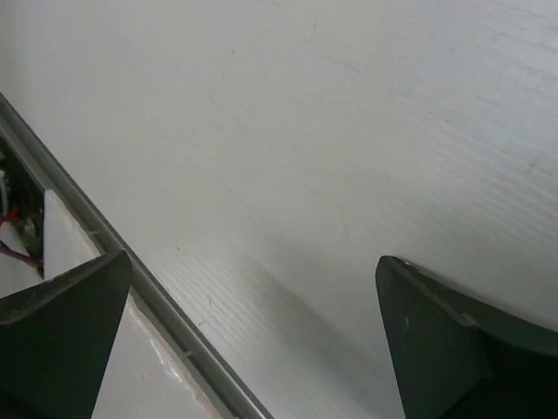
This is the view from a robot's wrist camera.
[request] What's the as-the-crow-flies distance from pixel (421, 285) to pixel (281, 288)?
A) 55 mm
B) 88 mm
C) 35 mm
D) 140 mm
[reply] B)
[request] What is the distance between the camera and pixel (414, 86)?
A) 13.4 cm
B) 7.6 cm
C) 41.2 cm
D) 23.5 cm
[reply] A)
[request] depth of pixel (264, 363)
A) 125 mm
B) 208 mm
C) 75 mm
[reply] B)
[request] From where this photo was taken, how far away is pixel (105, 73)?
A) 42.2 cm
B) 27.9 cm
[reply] B)
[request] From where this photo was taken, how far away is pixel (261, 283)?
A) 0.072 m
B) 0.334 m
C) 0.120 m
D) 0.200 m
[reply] D)
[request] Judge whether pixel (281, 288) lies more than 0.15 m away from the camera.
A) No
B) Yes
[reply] B)
